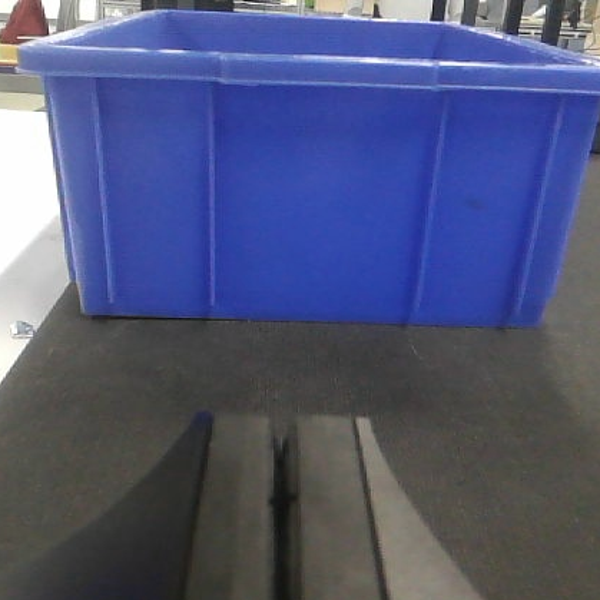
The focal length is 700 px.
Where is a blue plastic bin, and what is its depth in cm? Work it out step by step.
Location: (261, 165)
Edges: (56, 161), (581, 175)
Apparent span = √((581 - 56)² + (175 - 161)²) = 525 px
True span ≈ 31.9 cm
Distance from the camera = focal length × true span / apparent span = 700 × 31.9 / 525 = 42.5 cm
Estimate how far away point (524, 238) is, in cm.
44.8
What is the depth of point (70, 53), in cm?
38.8
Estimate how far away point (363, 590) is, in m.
0.075
